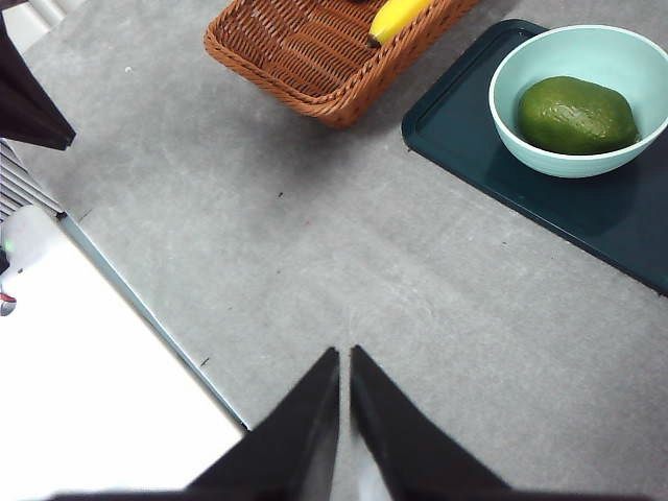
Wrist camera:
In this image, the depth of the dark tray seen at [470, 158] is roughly 39cm.
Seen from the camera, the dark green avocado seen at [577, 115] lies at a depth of 32cm.
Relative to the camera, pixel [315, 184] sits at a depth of 42cm.
